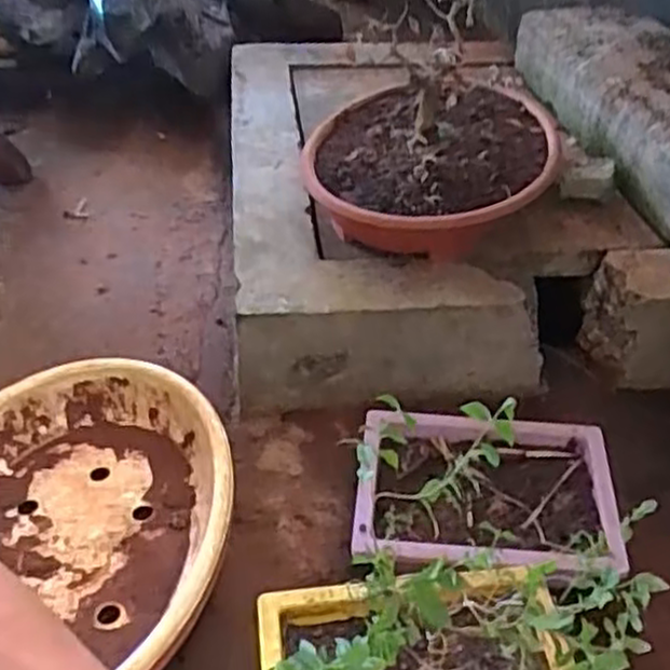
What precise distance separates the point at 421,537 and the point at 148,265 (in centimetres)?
61.4

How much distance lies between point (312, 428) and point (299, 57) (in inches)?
27.03

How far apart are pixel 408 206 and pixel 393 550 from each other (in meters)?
0.361

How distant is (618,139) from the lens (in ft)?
3.269

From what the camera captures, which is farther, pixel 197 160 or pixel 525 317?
pixel 197 160

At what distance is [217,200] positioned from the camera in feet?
4.153

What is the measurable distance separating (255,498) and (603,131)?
63.2 centimetres

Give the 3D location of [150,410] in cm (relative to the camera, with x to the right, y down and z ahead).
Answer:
(-18.9, 7.7, 85.5)

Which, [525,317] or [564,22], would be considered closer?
[525,317]

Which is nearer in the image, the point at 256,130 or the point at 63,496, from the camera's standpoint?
the point at 63,496

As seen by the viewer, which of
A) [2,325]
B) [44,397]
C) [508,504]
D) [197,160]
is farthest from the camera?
[197,160]

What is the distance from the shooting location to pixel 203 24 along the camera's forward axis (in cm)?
142.7

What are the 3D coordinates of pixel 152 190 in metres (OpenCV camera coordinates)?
(-0.291, -0.232, 1.330)

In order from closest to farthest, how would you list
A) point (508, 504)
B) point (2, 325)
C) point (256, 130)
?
point (508, 504) → point (2, 325) → point (256, 130)

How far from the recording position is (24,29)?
1.462 metres

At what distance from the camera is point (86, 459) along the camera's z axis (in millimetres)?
818

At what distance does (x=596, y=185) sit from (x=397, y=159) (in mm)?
238

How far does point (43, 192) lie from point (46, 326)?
1.040 ft

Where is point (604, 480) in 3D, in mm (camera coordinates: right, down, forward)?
(247, 133, 747)

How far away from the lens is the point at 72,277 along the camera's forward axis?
44.07 inches

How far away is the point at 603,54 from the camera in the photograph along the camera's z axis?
1133 millimetres

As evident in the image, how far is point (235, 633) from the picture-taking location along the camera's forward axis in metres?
0.689

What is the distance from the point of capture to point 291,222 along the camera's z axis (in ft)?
3.051
